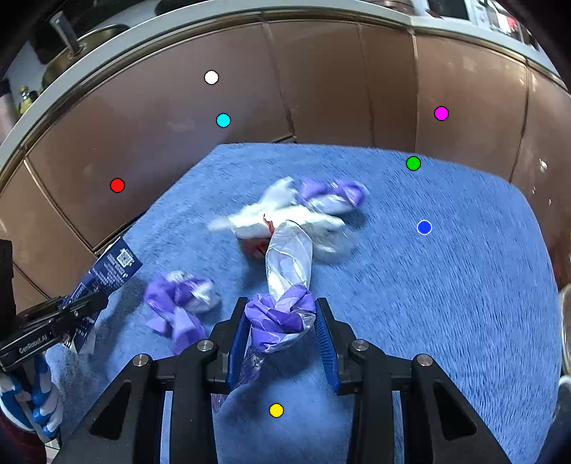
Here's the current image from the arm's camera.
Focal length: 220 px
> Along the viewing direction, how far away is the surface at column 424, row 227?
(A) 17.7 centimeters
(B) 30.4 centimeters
(A) 17.7 centimeters
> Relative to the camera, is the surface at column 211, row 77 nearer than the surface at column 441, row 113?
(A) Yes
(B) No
(A) Yes
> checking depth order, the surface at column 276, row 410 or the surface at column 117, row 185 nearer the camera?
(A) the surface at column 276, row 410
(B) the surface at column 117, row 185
(A) the surface at column 276, row 410
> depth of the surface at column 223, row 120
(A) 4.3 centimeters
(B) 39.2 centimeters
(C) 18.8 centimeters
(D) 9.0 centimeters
(B) 39.2 centimeters
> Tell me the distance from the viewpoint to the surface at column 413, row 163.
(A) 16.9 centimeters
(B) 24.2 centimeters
(B) 24.2 centimeters
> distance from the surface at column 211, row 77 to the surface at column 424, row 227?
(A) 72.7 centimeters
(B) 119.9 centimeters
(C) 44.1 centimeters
(C) 44.1 centimeters
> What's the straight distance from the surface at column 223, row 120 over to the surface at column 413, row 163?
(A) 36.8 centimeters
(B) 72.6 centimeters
(A) 36.8 centimeters
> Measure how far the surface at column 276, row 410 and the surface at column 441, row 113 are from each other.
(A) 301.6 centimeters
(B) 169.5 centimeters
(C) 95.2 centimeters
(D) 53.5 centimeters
(C) 95.2 centimeters
